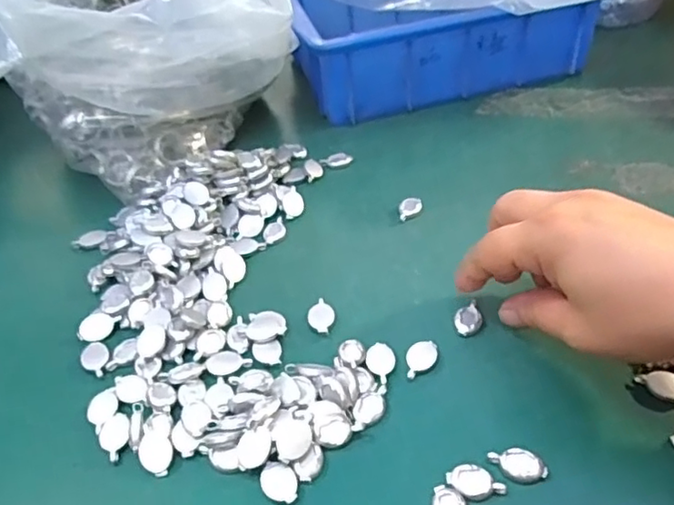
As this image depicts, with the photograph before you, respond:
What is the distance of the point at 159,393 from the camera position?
0.290m

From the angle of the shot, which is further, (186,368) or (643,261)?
(186,368)

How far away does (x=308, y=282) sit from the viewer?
34.5cm

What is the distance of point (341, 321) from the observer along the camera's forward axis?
1.044ft

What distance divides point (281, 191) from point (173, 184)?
0.069 meters

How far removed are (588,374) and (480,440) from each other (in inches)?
2.57

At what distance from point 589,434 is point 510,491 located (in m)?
0.047

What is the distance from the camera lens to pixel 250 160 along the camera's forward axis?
399 millimetres

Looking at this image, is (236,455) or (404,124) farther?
(404,124)

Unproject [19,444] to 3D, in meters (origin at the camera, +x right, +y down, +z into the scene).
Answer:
(-0.152, 0.092, 0.285)

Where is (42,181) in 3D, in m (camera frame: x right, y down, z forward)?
(-0.220, -0.053, 0.446)

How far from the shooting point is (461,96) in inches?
18.60

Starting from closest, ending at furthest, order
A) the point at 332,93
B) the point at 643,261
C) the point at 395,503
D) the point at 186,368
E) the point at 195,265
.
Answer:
1. the point at 643,261
2. the point at 395,503
3. the point at 186,368
4. the point at 195,265
5. the point at 332,93

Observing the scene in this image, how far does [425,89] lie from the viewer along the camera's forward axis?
0.460m

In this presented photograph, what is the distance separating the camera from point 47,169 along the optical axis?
0.456 m

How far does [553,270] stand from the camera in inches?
9.65

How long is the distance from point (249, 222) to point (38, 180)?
0.186 meters

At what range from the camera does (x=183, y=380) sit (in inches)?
11.63

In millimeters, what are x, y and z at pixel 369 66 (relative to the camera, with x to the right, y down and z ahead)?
(24, -137, 439)

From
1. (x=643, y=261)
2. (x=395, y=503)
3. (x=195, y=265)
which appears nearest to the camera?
(x=643, y=261)

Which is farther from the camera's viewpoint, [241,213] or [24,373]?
[241,213]

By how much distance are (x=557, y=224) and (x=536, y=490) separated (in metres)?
0.109

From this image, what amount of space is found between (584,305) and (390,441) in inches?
4.02
